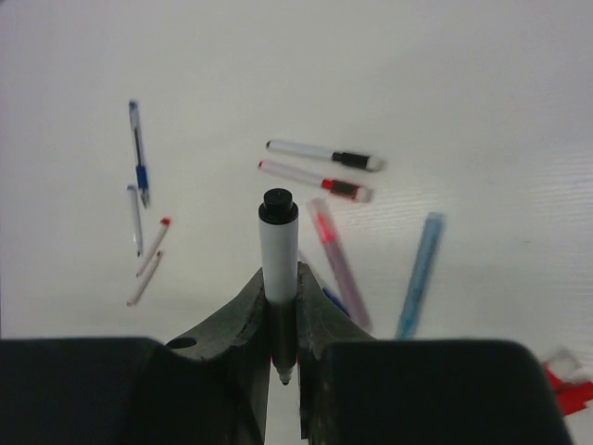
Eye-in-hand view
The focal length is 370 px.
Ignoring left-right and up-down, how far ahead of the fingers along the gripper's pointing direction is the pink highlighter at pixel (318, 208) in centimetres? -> 13.4
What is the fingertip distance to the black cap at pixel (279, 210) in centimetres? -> 6.3
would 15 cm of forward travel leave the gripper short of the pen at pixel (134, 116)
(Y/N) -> Y
